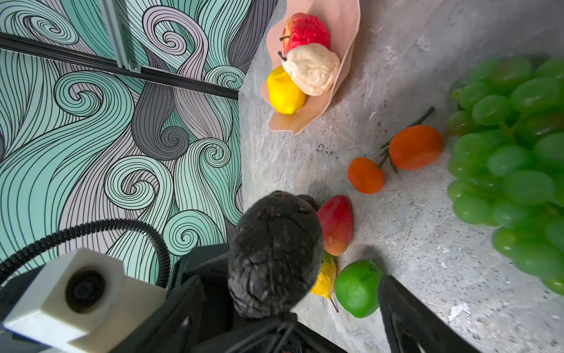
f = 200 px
lateral and vertical TCP move to the green grapes located at (x=511, y=167) - right by 0.126 m, then up by 0.041 m
L/R offset from the jaws to the yellow pear located at (x=325, y=279) - right by 0.050 m
the green grapes located at (x=511, y=167) approach depth from fingertips - 0.038 m
